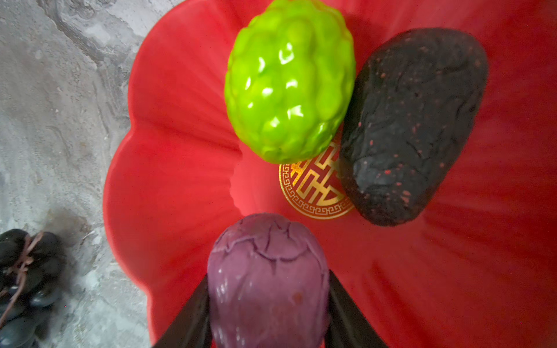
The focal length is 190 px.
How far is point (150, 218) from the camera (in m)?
0.122
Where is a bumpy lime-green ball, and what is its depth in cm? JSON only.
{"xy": [291, 75], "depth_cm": 7.8}
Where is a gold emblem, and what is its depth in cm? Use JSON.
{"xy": [310, 180], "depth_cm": 13.7}
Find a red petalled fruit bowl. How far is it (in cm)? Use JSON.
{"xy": [449, 279], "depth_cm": 10.6}
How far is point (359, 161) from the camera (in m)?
0.094
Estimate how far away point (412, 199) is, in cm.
8.4
